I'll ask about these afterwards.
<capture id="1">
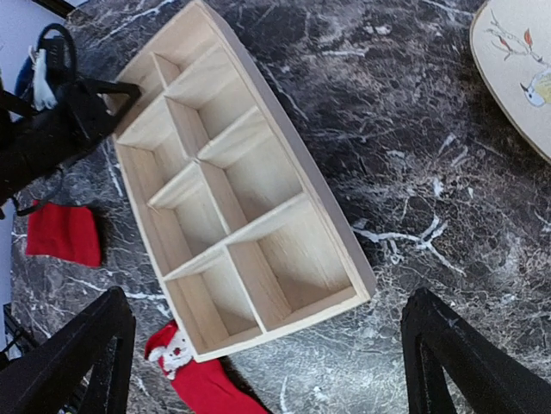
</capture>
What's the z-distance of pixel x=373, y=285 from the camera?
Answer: 18.9 cm
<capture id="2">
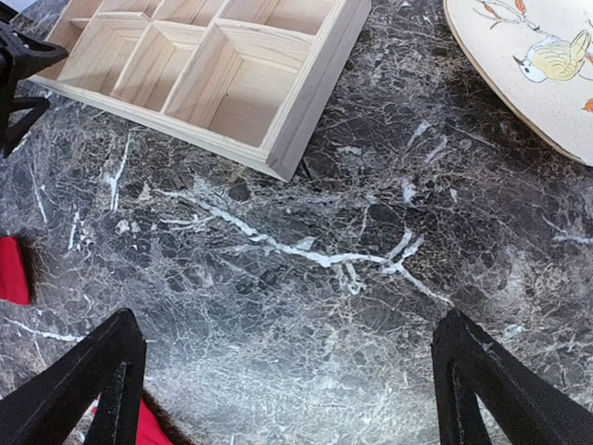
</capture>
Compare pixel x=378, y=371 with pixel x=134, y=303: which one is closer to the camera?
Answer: pixel x=378, y=371
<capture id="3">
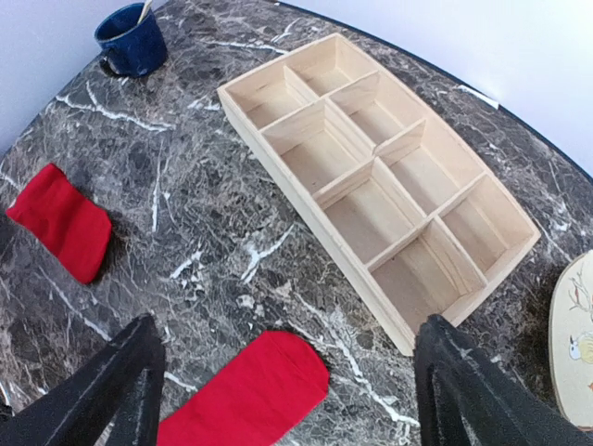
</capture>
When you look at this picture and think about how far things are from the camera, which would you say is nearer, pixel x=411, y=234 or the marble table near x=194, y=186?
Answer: pixel x=411, y=234
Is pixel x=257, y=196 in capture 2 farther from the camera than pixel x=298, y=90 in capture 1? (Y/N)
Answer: N
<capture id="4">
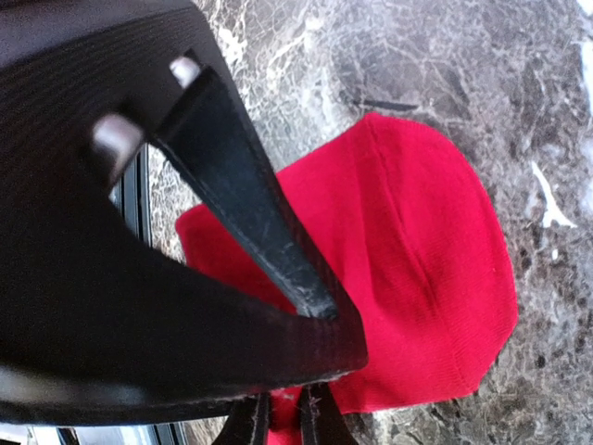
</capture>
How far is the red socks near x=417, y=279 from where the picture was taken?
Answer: 6.7 cm
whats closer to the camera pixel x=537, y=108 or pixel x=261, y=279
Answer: pixel x=537, y=108
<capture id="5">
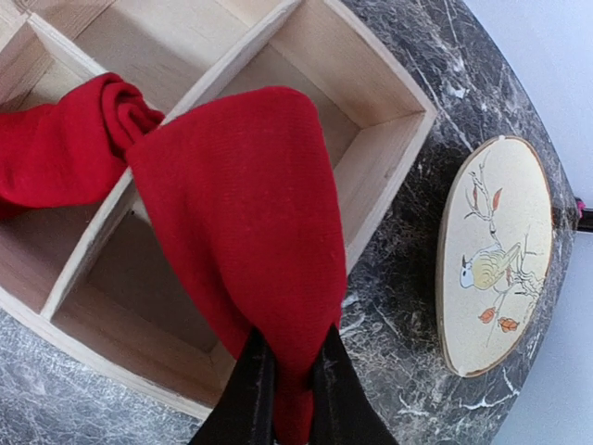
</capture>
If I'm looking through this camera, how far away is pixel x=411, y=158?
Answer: 12.2 cm
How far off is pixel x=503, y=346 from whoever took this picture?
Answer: 23.1 cm
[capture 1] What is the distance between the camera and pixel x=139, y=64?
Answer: 28.0 cm
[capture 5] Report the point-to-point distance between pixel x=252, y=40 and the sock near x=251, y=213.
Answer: 6.4 cm
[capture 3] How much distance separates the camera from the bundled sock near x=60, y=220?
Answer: 30.3 cm
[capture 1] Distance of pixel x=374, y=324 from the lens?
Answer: 23.0 cm
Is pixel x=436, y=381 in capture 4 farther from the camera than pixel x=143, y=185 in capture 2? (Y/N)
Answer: N
